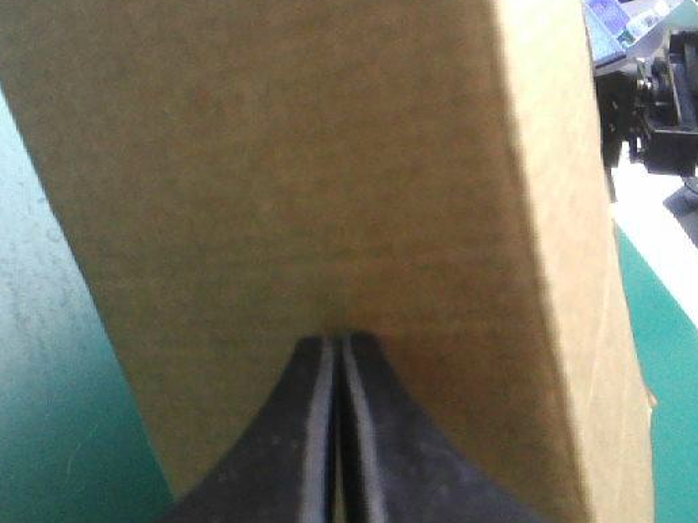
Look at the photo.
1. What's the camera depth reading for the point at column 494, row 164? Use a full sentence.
The estimated depth of the point at column 494, row 164 from the camera is 0.099 m.
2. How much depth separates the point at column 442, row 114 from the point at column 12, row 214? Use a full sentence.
The offset in depth of the point at column 12, row 214 relative to the point at column 442, row 114 is 0.278 m.
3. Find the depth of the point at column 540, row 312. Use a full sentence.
The picture puts the point at column 540, row 312 at a depth of 0.109 m.
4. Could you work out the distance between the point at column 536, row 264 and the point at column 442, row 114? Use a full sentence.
distance from the point at column 536, row 264 to the point at column 442, row 114 is roughly 0.028 m
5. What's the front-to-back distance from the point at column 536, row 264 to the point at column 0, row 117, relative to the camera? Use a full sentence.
The depth of the point at column 0, row 117 exceeds that of the point at column 536, row 264 by 0.296 m.
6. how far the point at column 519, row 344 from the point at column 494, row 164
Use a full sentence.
The 3D distance between the point at column 519, row 344 and the point at column 494, row 164 comes to 0.032 m.
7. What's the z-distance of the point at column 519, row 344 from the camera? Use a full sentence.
The scene depth at the point at column 519, row 344 is 0.112 m.
